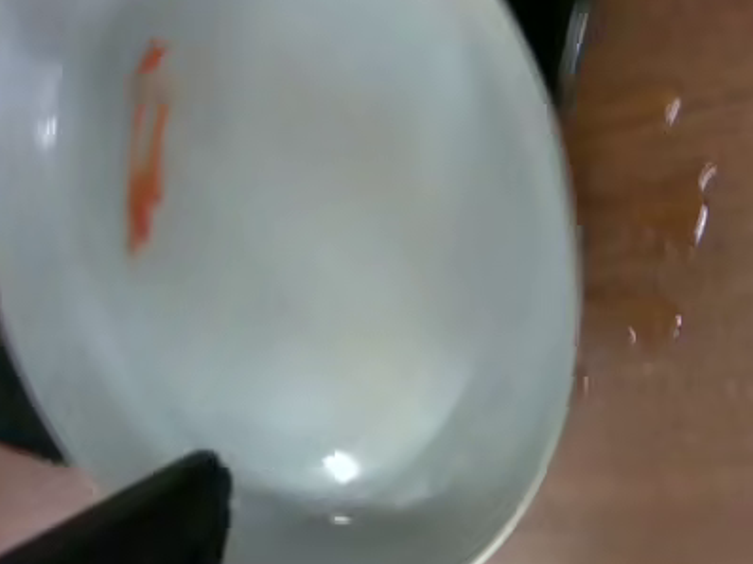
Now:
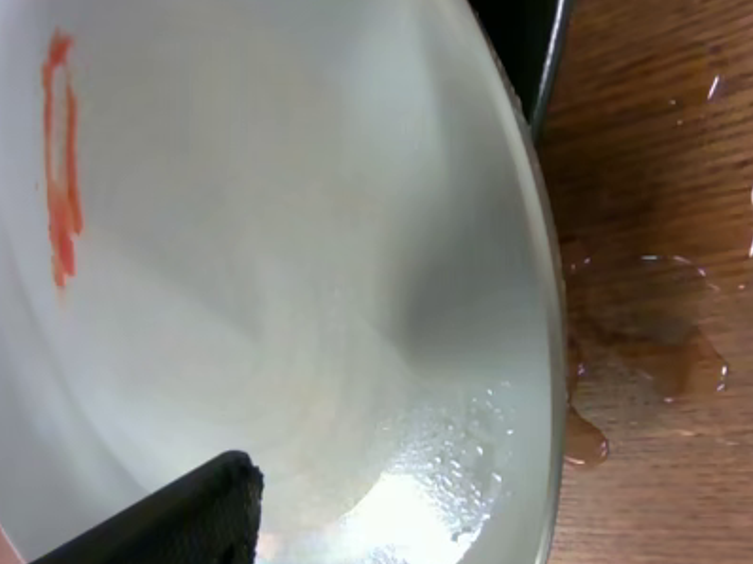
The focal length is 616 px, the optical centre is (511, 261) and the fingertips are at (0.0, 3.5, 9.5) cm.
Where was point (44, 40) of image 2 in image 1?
[140, 47]
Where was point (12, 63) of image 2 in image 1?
[109, 61]
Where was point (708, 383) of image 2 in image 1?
[666, 329]
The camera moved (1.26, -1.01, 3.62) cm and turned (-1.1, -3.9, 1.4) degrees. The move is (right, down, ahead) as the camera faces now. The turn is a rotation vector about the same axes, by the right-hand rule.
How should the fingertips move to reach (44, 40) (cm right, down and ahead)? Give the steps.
In image 1: (140, 47)
Lens distortion: small
With the camera's turn undone = (140, 47) rotated by (1.1, 3.9, -1.4) degrees = (188, 50)
Parallax in x = 188 - 44 = 144 px
Pixels from centre = 188 - 511 = -323 px
Depth = (focal length * move right - pixels from centre * move ahead) / parallax = (616 * 1.26 - (-323) * 3.62) / 144 = (776.16 - (-1169.26)) / 144 = 1945.42 / 144 = 13.5 cm
Right of the camera ≈ -10.4 cm
Down from the camera ≈ -4.9 cm
Offset = (right, down, depth) - fingertips = (-10.4, -4.9, 13.5) - (0.0, 3.5, 9.5) = (-10.4, -8.4, 4.0) cm
Would the fingertips close on that exact spot? no
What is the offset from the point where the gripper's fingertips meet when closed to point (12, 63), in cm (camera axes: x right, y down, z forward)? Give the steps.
In image 1: (109, 61)
Lens distortion: small
With the camera's turn undone = (109, 61) rotated by (1.1, 3.9, -1.4) degrees = (159, 65)
Parallax in x = 159 - 12 = 147 px
Pixels from centre = 159 - 511 = -352 px
Depth = (focal length * move right - pixels from centre * move ahead) / parallax = (616 * 1.26 - (-352) * 3.62) / 147 = (776.16 - (-1274.24)) / 147 = 2050.4 / 147 = 13.9 cm
Right of the camera = (x - centre x) * depth / focal length = (12 - 511) * 13.9 / 616 = -11.3 cm
Down from the camera = (y - centre y) * depth / focal length = (63 - 261) * 13.9 / 616 = -4.5 cm
Offset = (right, down, depth) - fingertips = (-11.3, -4.5, 13.9) - (0.0, 3.5, 9.5) = (-11.3, -8.0, 4.4) cm
Would the fingertips close on that exact spot? no
